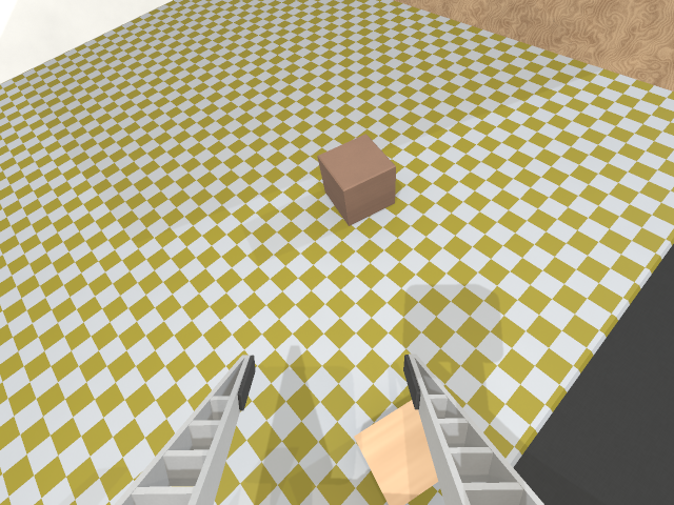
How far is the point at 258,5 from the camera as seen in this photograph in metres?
0.422

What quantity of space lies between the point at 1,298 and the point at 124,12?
46.7 centimetres

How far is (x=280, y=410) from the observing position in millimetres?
177

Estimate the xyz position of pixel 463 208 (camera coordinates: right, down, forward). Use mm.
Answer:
(83, -28, 229)

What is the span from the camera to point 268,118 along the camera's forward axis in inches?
11.97

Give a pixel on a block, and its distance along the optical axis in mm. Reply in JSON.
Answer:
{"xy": [358, 179], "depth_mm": 206}

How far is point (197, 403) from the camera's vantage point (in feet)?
0.602

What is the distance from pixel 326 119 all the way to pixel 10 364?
0.887 feet

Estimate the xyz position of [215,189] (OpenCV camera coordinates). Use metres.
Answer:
(-0.092, -0.047, 0.265)

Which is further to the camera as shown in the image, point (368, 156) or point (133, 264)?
point (133, 264)

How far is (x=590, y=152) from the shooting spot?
0.793 feet

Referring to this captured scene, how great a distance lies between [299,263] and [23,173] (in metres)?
0.271

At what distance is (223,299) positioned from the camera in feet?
0.704

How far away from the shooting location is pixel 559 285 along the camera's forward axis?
19.4 cm

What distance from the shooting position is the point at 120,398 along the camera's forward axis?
19.0 cm

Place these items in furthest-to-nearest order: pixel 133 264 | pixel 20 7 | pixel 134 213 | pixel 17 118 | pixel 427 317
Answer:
pixel 20 7 → pixel 17 118 → pixel 134 213 → pixel 133 264 → pixel 427 317

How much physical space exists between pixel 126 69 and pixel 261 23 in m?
0.155

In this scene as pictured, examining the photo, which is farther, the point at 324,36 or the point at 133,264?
the point at 324,36
